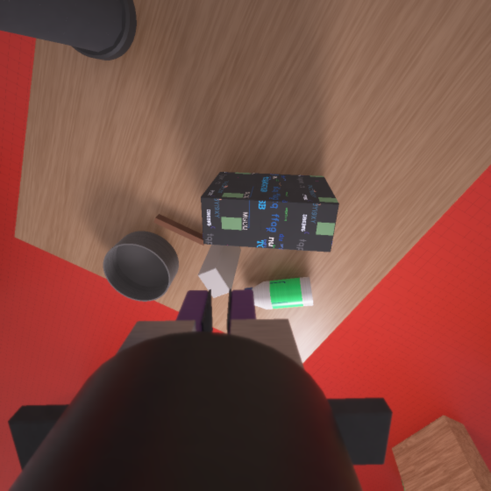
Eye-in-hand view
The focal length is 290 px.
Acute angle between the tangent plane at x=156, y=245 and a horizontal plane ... 90 deg
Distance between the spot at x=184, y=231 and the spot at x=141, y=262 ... 10 centimetres
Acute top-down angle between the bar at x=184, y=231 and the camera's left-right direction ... 26 deg
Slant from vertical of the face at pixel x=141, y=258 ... 90 deg
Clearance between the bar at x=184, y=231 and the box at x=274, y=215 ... 5 centimetres
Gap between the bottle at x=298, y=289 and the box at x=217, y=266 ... 6 centimetres
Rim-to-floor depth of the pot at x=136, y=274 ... 4 centimetres
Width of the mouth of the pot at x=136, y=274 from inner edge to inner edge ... 10 centimetres
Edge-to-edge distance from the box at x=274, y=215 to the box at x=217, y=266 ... 3 centimetres
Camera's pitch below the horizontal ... 62 deg
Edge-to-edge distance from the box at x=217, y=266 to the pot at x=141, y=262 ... 7 centimetres
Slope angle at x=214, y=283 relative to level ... 0 deg
